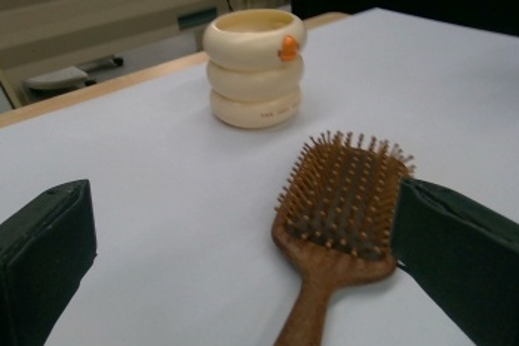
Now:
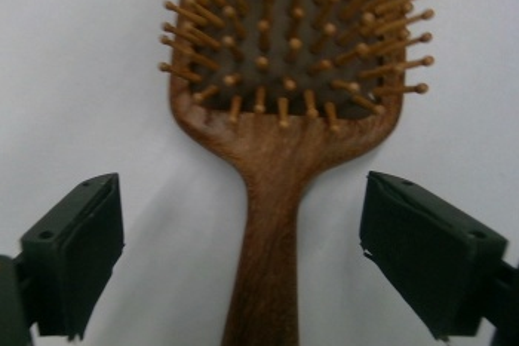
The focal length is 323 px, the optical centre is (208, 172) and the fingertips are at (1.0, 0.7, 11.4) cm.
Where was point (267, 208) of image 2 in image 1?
[312, 288]
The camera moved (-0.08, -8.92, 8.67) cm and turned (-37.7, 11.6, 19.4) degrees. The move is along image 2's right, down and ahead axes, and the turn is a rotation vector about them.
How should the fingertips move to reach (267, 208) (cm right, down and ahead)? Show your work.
Same point in image 1: (312, 288)
Lens distortion: small
With the camera's turn undone = (312, 288) rotated by (37.7, -11.6, -19.4) degrees = (238, 41)
Parallax in y = 41 - 208 = -167 px
Pixels from centre = 41 - 172 = -131 px
Depth = (focal length · move down - pixels from centre · move ahead) / parallax = (323 · (-8.92) - (-131) · 8.67) / (-167) = (-2881.16 - (-1135.77)) / (-167) = -1745.39 / (-167) = 10.5 cm
Right of the camera = (x - centre x) · depth / focal length = (267 - 208) · 10.5 / 323 = 1.9 cm
Down from the camera = (y - centre y) · depth / focal length = (208 - 172) · 10.5 / 323 = 1.2 cm
From the fingertips = (right, down, depth) - fingertips = (1.9, 1.2, 10.5) - (1.0, 0.7, 11.4) = (0.9, 0.5, -0.9) cm
Between the fingers? yes
